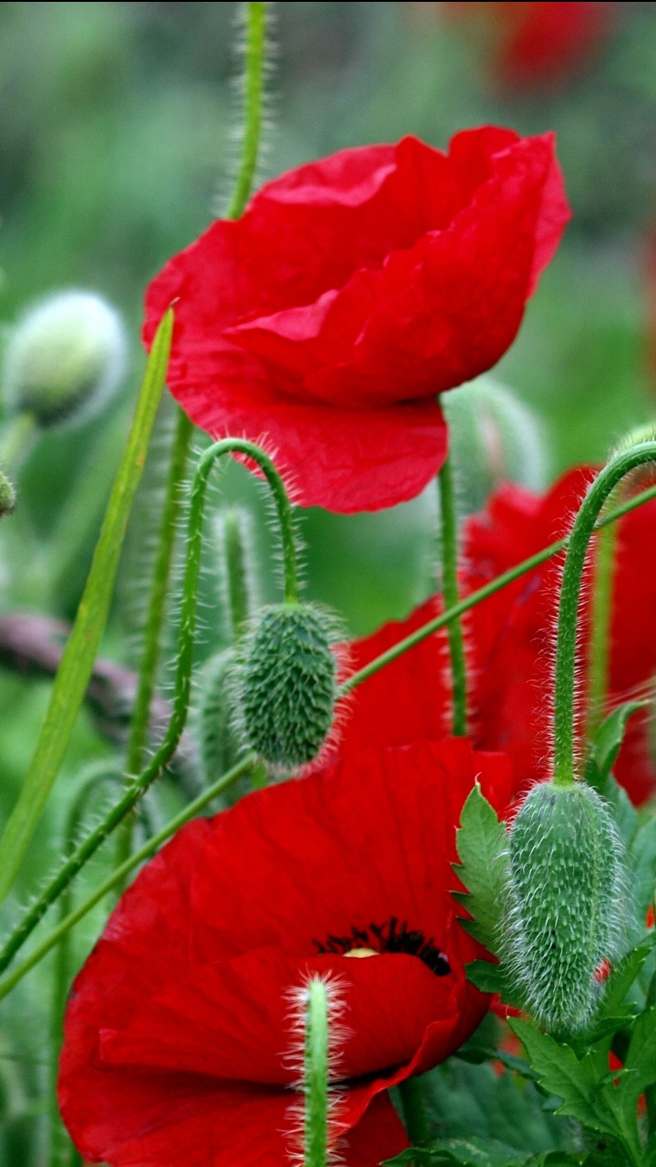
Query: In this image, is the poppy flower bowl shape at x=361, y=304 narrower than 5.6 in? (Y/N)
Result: Y.
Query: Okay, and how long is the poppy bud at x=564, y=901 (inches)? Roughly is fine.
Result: 1 in.
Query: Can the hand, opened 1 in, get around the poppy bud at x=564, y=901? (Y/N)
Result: Y.
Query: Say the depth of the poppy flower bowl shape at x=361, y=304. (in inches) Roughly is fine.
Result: 13 in.
